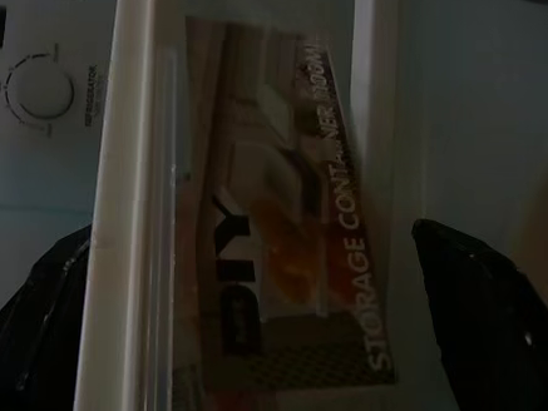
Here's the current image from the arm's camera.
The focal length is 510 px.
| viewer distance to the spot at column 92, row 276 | 7 cm |
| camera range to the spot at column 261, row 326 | 8 cm |
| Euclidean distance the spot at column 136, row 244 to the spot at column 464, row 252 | 5 cm |
